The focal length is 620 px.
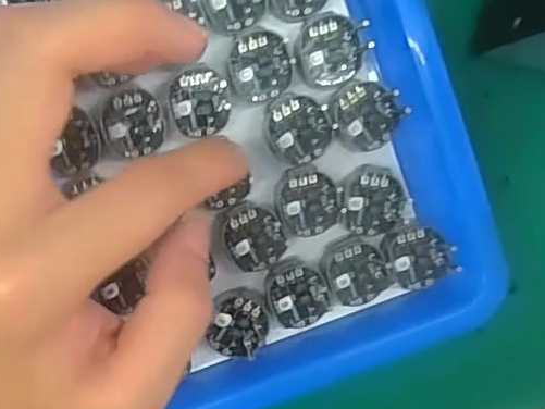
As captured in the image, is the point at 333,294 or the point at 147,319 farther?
the point at 333,294

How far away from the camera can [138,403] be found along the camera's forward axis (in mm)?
171

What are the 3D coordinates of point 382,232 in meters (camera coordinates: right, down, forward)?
(0.044, 0.012, 0.257)

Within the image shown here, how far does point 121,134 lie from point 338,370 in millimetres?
128

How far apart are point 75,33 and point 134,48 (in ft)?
0.058

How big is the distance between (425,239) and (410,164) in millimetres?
31

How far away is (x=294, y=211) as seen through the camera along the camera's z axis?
25.0 cm

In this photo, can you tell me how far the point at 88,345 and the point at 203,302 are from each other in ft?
0.121

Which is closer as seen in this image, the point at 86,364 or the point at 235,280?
the point at 86,364

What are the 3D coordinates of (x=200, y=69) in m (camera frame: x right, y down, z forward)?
(-0.029, -0.053, 0.242)

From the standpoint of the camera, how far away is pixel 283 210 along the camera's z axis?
0.250 meters

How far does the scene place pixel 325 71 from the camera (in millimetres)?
250

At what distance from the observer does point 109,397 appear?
16.8cm

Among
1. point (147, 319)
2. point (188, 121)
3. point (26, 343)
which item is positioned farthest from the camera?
point (188, 121)

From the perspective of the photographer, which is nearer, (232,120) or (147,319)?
(147,319)

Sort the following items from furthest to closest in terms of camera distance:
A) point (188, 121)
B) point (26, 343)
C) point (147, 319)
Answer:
point (188, 121) > point (147, 319) > point (26, 343)

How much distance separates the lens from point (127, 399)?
16.9cm

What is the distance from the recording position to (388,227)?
0.846ft

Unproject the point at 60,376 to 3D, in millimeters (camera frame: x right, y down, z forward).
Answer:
(-58, 47, 161)

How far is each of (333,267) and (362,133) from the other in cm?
5.5

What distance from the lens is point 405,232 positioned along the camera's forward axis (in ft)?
0.849

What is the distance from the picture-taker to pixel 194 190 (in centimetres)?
17.2

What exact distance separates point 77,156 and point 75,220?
0.096 metres
